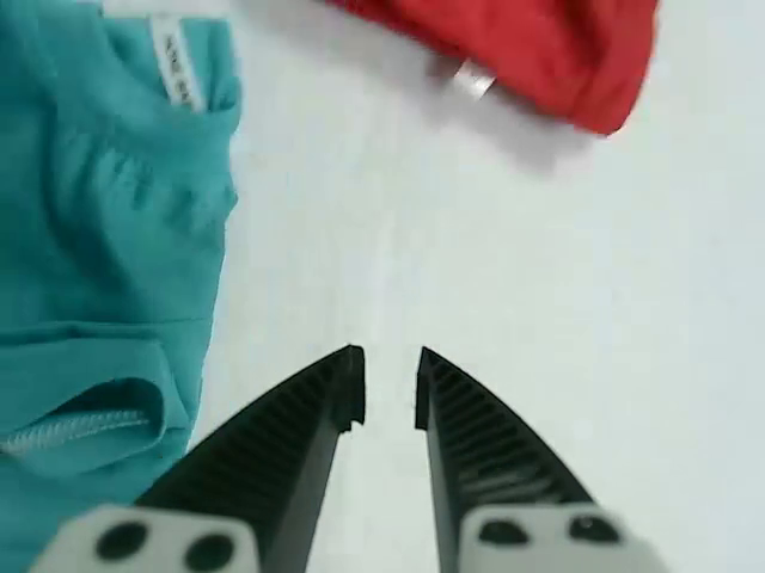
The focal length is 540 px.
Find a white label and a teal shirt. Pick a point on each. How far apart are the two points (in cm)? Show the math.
White label: at (171, 48), depth ≈ 19.2 cm
Teal shirt: at (117, 197), depth ≈ 18.5 cm
Difference across the image ≈ 5.6 cm
Depth difference = 19.2 - 18.5 = 0.7 cm
Straight-line distance = sqrt(difference across the image^2 + depth difference^2) = sqrt(5.6^2 + 0.7^2) = 5.6 cm
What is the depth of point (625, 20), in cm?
21.3
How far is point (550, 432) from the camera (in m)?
0.24
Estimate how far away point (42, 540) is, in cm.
19.2
